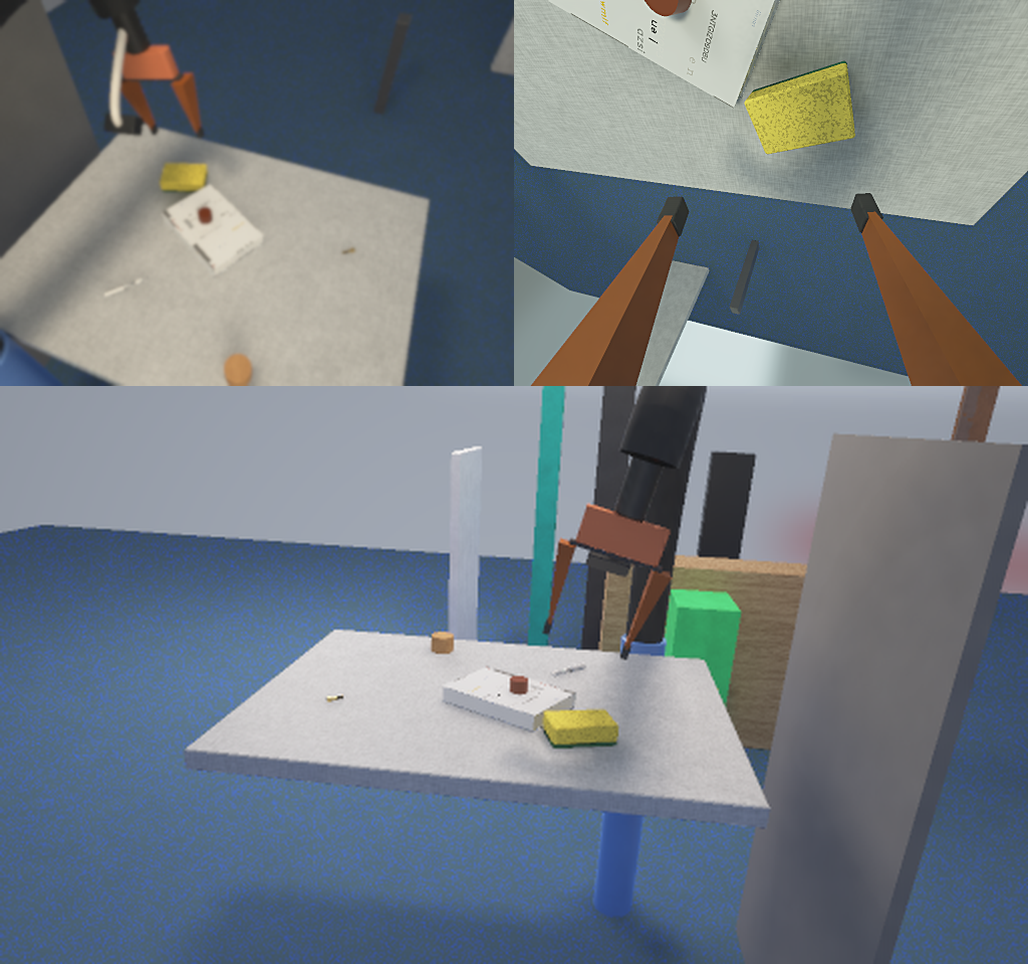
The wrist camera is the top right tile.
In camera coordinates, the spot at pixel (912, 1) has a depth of 159 millimetres.
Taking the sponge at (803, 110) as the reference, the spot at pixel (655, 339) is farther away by 1543 millimetres.
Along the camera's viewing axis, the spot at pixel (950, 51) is 173 millimetres out.
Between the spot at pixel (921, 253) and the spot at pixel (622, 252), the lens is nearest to the spot at pixel (921, 253).
